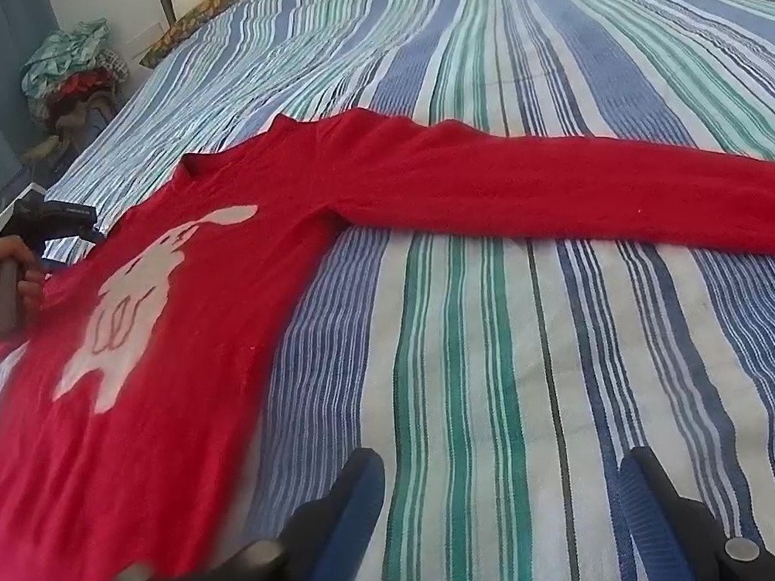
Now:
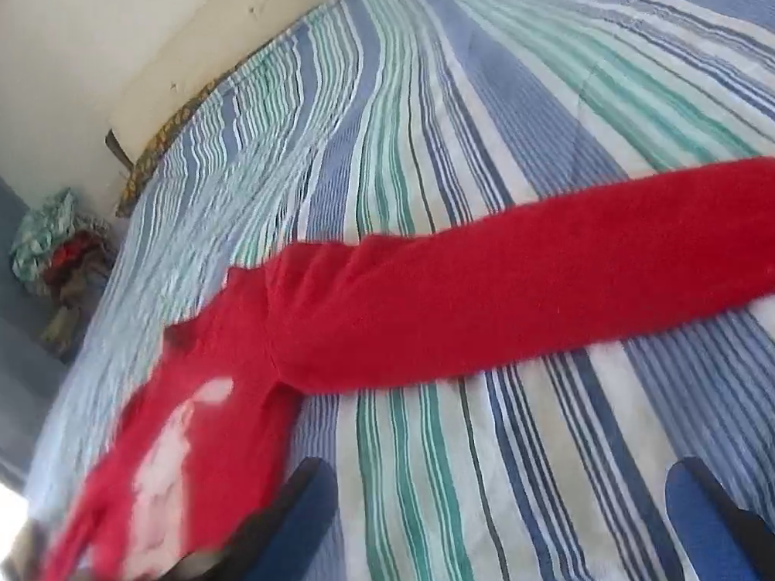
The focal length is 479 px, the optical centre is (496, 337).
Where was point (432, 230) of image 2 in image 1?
[507, 135]
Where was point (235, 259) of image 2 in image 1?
[279, 113]
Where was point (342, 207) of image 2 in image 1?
[414, 95]
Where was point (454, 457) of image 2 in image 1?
[514, 297]
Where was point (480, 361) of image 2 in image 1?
[550, 233]
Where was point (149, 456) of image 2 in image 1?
[129, 266]
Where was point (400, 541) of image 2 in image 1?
[435, 359]
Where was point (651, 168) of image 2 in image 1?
[722, 150]
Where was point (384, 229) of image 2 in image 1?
[459, 121]
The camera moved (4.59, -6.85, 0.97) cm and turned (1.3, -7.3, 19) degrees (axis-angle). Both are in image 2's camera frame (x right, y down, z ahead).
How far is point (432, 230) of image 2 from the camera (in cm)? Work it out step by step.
Match in image 1: (507, 135)
Lens distortion: too large to triangulate
Depth ≈ 31.2 cm
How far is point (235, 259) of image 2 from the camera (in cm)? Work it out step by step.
Match in image 1: (279, 113)
Lens distortion: too large to triangulate
Depth ≈ 49.6 cm
